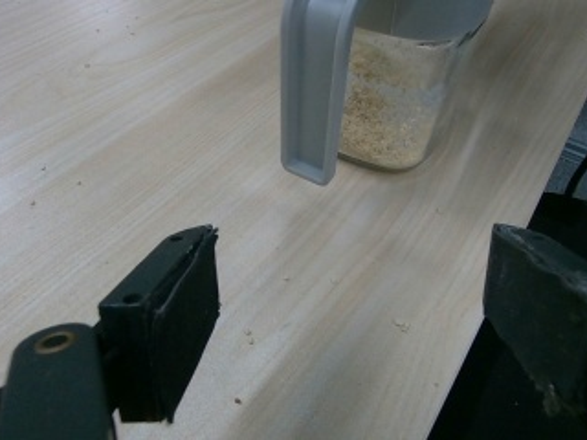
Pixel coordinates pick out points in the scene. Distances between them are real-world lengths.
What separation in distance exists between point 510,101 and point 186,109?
18.7cm

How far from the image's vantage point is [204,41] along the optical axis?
0.265 m

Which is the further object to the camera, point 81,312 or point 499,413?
point 81,312

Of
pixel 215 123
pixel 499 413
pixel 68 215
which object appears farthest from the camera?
pixel 215 123

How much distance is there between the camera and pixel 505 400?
5.00 inches

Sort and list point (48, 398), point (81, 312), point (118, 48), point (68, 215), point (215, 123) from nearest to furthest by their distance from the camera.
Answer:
point (48, 398) → point (81, 312) → point (68, 215) → point (215, 123) → point (118, 48)

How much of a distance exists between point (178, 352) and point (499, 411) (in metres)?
0.108

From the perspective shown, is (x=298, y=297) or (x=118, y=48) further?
(x=118, y=48)

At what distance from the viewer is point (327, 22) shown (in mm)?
115

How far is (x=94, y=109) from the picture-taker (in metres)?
0.223

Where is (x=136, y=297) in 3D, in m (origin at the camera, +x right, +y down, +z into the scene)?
(-0.027, 0.013, 0.069)

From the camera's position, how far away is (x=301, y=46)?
0.406 feet

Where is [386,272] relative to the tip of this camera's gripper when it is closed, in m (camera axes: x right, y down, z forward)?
(0.019, 0.015, 0.046)

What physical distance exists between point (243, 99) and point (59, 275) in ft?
0.421

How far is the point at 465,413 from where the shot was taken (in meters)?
0.125

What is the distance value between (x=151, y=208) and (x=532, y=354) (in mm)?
154

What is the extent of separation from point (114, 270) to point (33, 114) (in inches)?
4.65

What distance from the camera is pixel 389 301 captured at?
0.150 m

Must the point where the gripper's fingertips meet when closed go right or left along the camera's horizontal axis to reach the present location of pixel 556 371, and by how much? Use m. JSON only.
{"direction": "right", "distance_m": 0.030}

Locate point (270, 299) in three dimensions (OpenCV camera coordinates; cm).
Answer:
(-0.8, 3.0, 15.1)

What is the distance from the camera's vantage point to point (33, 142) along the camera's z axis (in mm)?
206

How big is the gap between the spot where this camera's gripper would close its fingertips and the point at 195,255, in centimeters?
4.7

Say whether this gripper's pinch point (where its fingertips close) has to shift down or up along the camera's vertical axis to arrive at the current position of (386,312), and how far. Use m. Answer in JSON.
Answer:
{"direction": "down", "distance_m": 0.028}

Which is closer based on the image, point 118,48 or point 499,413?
point 499,413

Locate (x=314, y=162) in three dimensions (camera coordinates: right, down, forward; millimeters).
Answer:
(8, -22, 151)

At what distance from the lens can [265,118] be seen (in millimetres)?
217

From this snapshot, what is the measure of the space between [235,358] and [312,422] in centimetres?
3.3
